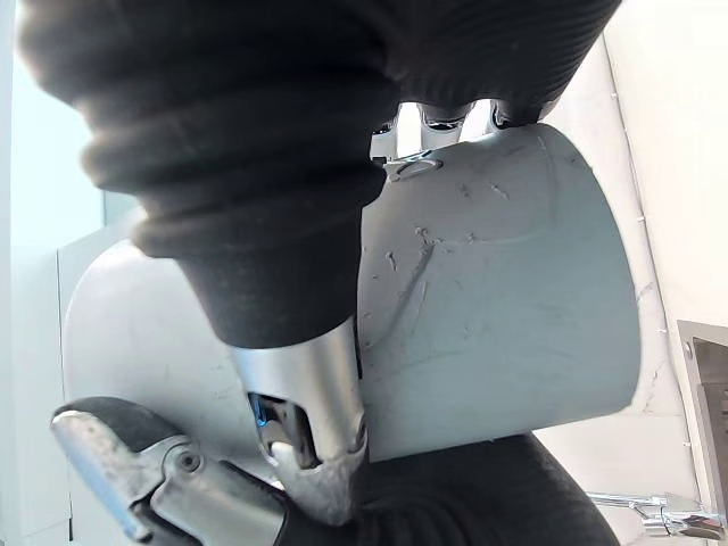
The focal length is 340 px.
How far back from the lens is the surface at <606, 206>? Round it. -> 9 cm
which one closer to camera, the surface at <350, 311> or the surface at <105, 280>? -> the surface at <350, 311>
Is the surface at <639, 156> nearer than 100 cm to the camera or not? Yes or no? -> yes
